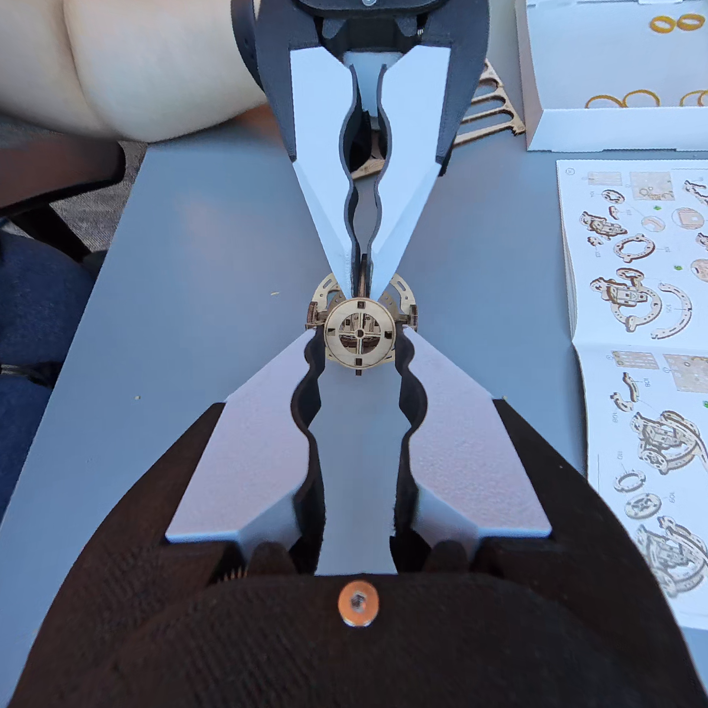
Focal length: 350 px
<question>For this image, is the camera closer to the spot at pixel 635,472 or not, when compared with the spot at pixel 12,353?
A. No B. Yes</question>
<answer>B</answer>
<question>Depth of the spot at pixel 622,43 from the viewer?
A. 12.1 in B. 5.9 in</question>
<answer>A</answer>
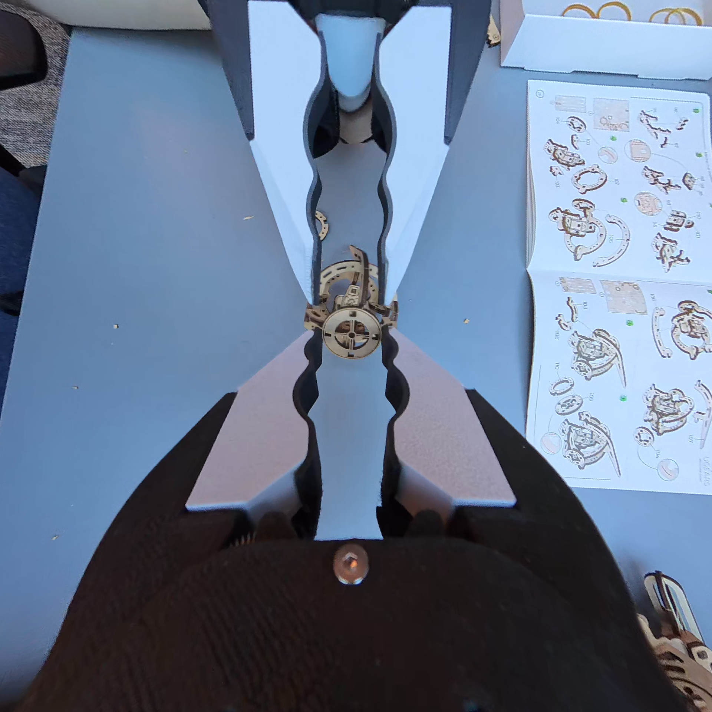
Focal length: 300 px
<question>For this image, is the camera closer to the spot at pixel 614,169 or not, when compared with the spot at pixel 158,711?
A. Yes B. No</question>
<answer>B</answer>
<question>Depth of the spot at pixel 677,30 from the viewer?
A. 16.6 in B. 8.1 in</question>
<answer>B</answer>
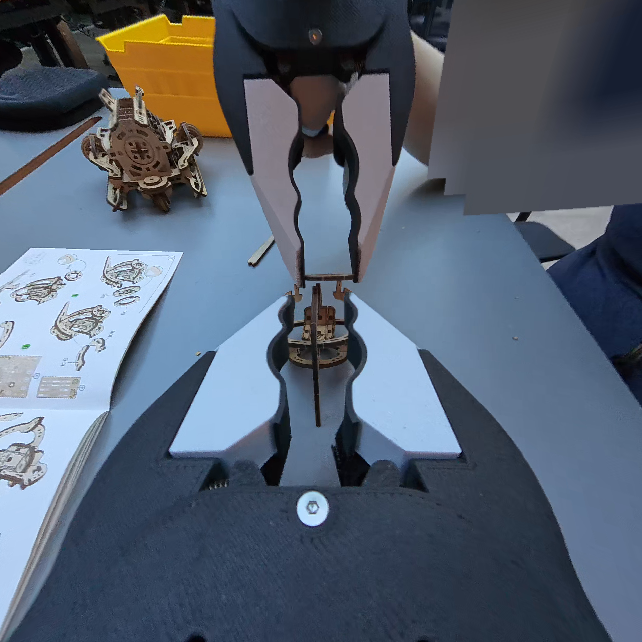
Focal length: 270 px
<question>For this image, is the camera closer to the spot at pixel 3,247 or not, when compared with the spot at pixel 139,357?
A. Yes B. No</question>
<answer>B</answer>
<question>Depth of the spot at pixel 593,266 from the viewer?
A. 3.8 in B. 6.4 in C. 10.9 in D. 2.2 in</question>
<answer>C</answer>
